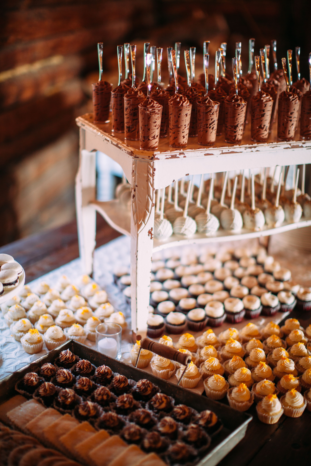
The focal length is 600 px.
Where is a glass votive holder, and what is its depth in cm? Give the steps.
Position in the image: (109, 339)
Edges: (106, 323), (113, 359)
Size in pixels = √((113 − 106)² + (359 − 323)²) = 37 px
Physical size ≈ 6.6 cm
Depth = focal length × physical size / size in pixels = 600 × 6.6 / 37 = 107.0 cm
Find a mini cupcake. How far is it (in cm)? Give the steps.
Position in the image: (269, 409)
Edges: (267, 423), (272, 394)
Size in pixels = √((272 − 267)² + (423 − 394)²) = 29 px
Physical size ≈ 4.9 cm
Depth = focal length × physical size / size in pixels = 600 × 4.9 / 29 = 101.4 cm
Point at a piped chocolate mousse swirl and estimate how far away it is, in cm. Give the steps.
Position in the image: (261, 116)
Edges: (258, 141), (263, 91)
Size in pixels = √((263 − 258)² + (141 − 91)²) = 50 px
Physical size ≈ 9.3 cm
Depth = focal length × physical size / size in pixels = 600 × 9.3 / 50 = 111.6 cm
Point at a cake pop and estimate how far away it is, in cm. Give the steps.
Position in the image: (207, 217)
Edges: (205, 234), (211, 178)
Size in pixels = √((211 − 205)² + (234 − 178)²) = 56 px
Physical size ≈ 11.1 cm
Depth = focal length × physical size / size in pixels = 600 × 11.1 / 56 = 118.9 cm
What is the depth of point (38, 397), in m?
0.95
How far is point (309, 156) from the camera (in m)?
1.13
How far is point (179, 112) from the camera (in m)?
1.02
